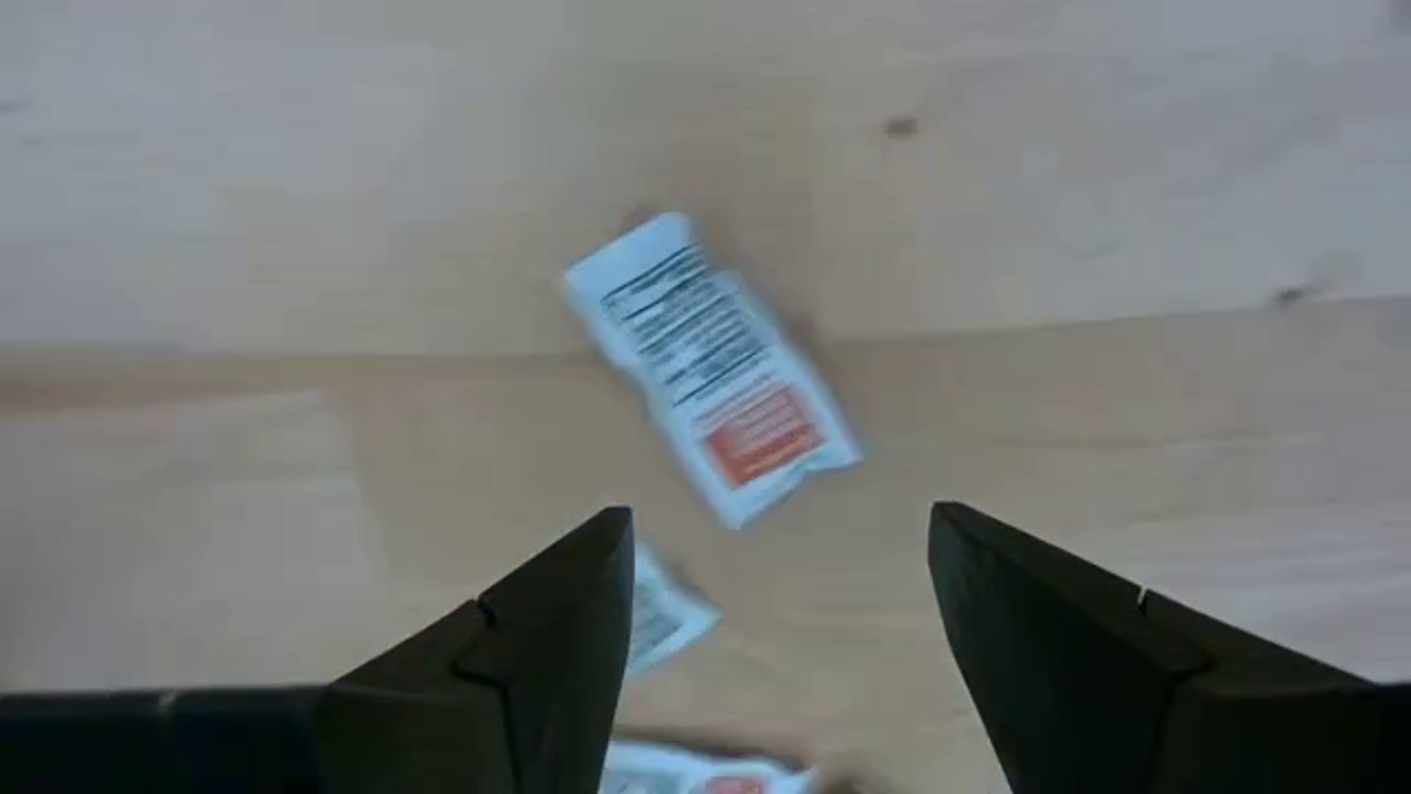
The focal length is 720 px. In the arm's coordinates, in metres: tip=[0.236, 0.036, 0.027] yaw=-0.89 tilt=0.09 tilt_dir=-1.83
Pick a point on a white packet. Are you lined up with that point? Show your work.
White packet: at (711, 367)
Where the gripper would land: (755, 435)
Gap right in the picture ≈ -0.008 m
Gap up in the picture ≈ 0.014 m
Picture right, in the arm's axes = (cos(yaw), sin(yaw)) = (cos(-0.89), sin(-0.89)) = (0.629, -0.777)
Picture up, in the arm's axes = (-sin(yaw), cos(yaw)) = (0.777, 0.629)
Move = gap right * picture right + gap up * picture up = -0.008 * (0.629, -0.777) + 0.014 * (0.777, 0.629) = (0.006, 0.015) m
Target = tip + move = (0.236, 0.036) + (0.006, 0.015) = (0.242, 0.051) m
Distance to move = sqrt(0.006^2 + 0.015^2) = 0.016 m
Lined up (within 0.02 m)? 0.016 < 0.02, so yes
